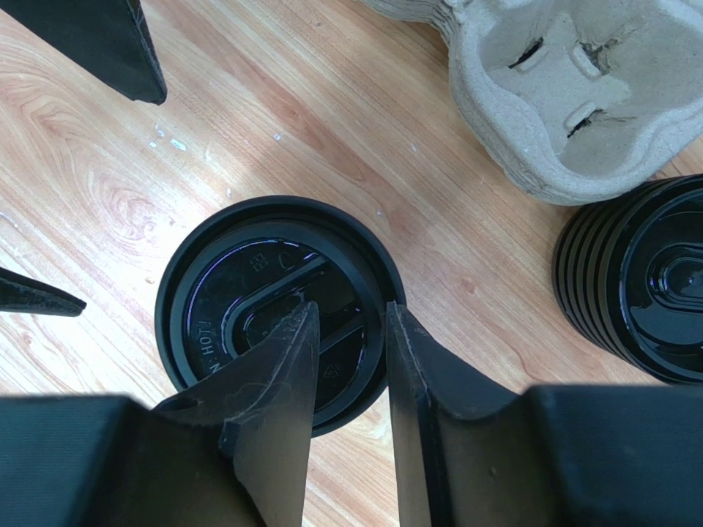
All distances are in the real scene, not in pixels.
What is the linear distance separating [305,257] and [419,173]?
128 mm

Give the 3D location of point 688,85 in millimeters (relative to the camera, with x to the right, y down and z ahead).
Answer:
(149, -79, 206)

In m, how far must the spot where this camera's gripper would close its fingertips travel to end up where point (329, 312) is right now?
0.009

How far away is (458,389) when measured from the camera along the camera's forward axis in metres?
0.081

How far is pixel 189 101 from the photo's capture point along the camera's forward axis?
10.13 inches

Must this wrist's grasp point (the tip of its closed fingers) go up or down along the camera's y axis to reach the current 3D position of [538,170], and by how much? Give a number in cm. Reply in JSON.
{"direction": "up", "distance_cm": 5.5}

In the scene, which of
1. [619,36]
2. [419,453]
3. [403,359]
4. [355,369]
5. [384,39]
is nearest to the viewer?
[419,453]

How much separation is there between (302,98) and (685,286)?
20.6cm

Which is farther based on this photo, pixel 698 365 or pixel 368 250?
pixel 698 365

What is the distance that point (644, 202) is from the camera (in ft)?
0.612

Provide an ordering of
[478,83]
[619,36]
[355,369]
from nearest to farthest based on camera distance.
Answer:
[355,369] → [478,83] → [619,36]

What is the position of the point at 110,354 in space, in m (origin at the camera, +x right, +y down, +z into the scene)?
(-0.135, 0.051, 0.263)

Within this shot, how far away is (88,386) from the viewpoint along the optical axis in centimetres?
26.4

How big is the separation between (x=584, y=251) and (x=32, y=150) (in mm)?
290

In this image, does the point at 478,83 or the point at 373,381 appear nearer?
the point at 373,381

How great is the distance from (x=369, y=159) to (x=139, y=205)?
129 millimetres

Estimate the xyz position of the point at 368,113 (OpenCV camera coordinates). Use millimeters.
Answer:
(10, -82, 258)

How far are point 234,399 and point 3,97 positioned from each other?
0.897 feet

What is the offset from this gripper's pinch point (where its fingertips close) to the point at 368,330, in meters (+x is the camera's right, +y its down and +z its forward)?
(0.006, 0.005, 0.002)

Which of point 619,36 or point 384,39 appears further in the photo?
point 384,39

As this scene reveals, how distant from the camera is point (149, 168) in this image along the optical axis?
259 mm

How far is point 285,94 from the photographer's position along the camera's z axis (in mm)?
258

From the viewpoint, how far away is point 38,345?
26.2cm

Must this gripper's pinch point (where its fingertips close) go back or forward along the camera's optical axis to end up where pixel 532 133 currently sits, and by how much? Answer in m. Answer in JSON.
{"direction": "forward", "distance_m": 0.045}

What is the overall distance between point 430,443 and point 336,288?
0.095 m

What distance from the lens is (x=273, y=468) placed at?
2.82 inches

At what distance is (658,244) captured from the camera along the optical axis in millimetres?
203
